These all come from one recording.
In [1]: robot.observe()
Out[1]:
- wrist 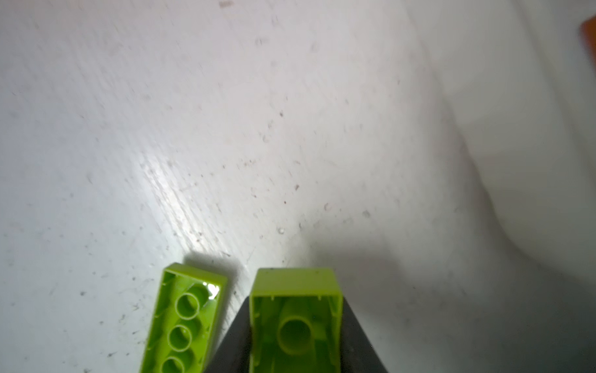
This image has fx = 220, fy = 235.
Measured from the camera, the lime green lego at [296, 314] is 7.7 centimetres away.
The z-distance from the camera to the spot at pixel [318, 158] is 12.3 centimetres.
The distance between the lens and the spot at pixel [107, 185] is 12.6 centimetres.
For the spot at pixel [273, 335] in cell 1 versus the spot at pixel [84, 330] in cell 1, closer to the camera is the spot at pixel [273, 335] in cell 1.
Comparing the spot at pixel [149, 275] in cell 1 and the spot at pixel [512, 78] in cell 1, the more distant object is the spot at pixel [149, 275] in cell 1.
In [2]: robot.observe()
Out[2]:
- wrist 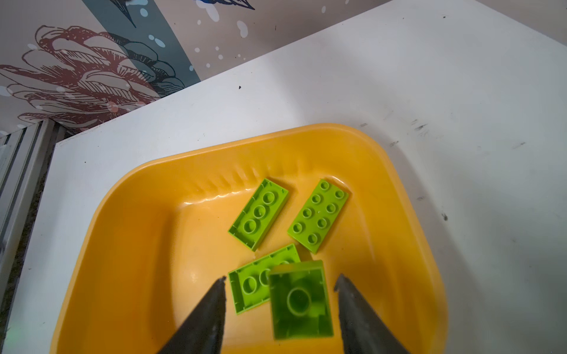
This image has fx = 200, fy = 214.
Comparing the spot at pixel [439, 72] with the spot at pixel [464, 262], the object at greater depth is the spot at pixel [439, 72].
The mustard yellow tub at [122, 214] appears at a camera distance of 18.2 centimetres.
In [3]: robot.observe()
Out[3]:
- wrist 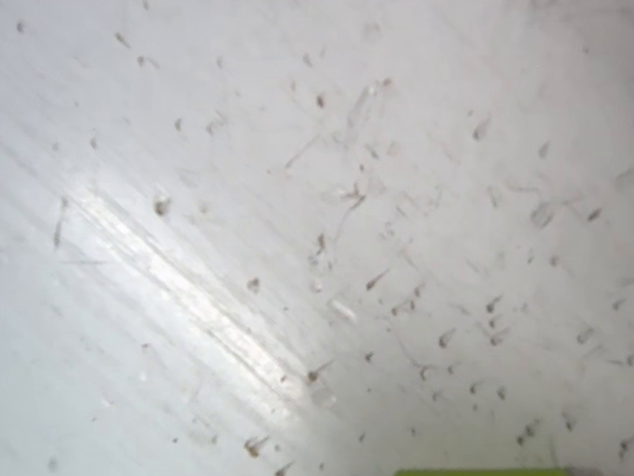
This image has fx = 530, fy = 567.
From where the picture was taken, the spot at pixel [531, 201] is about 8.3 centimetres away.
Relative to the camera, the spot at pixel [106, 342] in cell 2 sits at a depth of 14.6 centimetres.
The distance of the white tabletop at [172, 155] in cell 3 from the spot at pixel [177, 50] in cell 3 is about 1.6 centimetres.
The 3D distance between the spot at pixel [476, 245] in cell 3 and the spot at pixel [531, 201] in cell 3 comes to 1.1 centimetres.
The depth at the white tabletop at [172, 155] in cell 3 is 9.7 centimetres.
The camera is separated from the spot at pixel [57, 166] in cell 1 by 12.6 centimetres.
